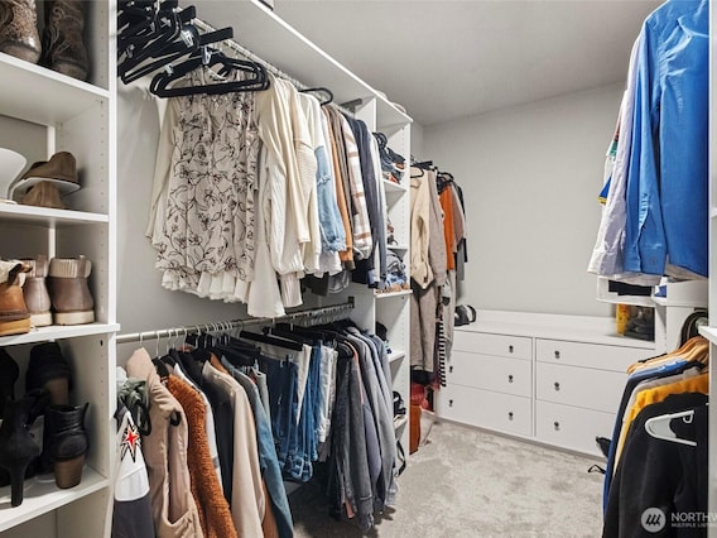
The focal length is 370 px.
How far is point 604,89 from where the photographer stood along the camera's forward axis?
108 inches

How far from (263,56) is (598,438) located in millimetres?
2685

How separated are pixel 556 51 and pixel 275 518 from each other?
2.78 meters

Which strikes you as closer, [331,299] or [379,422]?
[379,422]

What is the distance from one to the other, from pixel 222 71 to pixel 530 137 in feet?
8.45

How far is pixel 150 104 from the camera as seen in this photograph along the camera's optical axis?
4.44ft

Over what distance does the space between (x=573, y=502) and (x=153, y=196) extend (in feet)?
7.82

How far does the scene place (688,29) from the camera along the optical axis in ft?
3.24

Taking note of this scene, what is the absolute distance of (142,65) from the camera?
130 cm

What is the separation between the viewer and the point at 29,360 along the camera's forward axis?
97 cm

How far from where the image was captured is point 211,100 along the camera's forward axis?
4.12 ft

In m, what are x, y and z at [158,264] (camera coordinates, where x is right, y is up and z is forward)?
(-0.69, 0.02, 1.28)

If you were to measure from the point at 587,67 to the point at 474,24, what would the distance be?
3.33ft

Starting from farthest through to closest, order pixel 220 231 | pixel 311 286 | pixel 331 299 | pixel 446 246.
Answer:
pixel 446 246, pixel 331 299, pixel 311 286, pixel 220 231

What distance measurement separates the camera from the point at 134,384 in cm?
97

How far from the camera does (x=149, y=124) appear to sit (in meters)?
1.36

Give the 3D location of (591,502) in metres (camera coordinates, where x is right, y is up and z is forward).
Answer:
(1.17, -1.17, 1.90)

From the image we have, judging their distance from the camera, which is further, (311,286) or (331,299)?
(331,299)

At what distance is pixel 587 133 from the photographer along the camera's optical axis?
2817 millimetres

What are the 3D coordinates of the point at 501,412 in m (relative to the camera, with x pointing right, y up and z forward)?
(1.00, -1.00, 2.63)

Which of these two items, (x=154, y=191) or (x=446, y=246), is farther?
(x=446, y=246)

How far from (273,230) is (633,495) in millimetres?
1144

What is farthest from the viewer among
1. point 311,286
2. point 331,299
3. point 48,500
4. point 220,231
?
point 331,299
